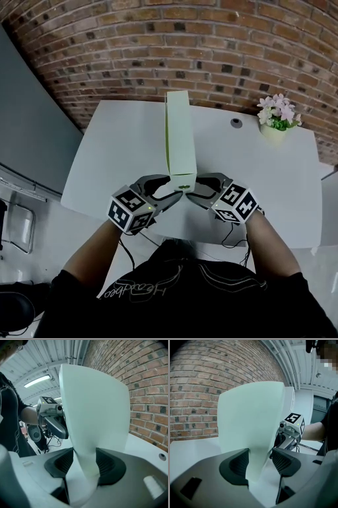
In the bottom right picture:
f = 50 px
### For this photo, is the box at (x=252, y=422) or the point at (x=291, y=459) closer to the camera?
The point at (x=291, y=459) is closer.

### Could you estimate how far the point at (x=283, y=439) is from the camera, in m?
Depth: 0.148 m.

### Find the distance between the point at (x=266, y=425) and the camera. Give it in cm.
Close to 9.4 cm.

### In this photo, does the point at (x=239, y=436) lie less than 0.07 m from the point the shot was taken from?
No.

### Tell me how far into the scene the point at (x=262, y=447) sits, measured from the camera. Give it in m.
About 0.098 m.

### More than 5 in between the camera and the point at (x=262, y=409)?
No.

